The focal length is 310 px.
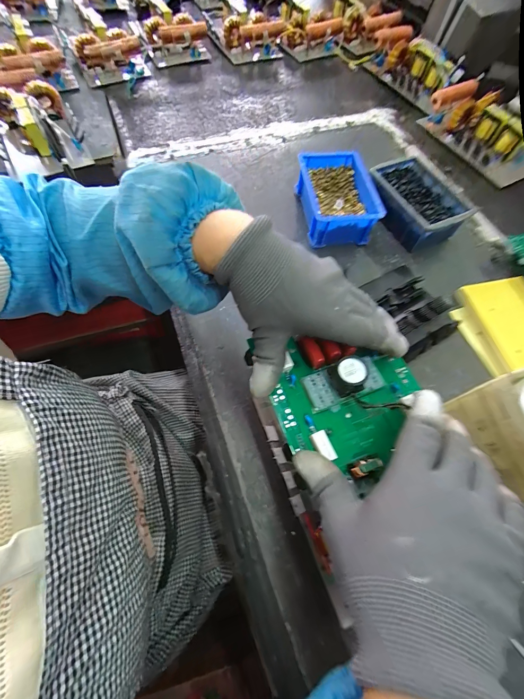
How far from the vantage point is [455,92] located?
619mm

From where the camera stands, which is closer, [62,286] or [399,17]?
[62,286]

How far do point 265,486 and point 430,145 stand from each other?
0.731 metres

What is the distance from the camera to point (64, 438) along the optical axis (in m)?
0.198

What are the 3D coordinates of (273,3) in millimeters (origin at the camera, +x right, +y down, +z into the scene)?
(32, -968, 857)

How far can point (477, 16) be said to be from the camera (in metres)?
0.671

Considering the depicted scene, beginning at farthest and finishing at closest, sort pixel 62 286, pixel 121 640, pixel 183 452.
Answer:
pixel 183 452 → pixel 62 286 → pixel 121 640

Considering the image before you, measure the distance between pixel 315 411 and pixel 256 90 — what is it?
2.442 ft

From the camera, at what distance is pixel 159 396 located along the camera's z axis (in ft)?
1.584

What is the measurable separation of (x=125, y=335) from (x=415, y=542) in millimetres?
1212

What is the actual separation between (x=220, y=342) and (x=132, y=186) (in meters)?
0.207

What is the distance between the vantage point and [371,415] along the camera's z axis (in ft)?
0.831

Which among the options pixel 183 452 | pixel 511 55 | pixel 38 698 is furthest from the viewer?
pixel 511 55

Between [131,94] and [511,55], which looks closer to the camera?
[131,94]

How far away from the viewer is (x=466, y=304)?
436 millimetres

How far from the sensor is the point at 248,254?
20.2 cm

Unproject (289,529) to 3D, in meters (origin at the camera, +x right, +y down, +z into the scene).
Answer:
(0.027, 0.175, 0.298)

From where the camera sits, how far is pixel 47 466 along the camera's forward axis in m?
0.182

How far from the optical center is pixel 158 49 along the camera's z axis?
0.688 m

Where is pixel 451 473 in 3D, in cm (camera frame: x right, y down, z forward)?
(11.3, 7.4, 18.3)

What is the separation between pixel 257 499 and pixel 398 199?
46.3cm

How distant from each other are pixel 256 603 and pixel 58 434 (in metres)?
0.233

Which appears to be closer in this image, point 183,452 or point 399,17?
point 183,452
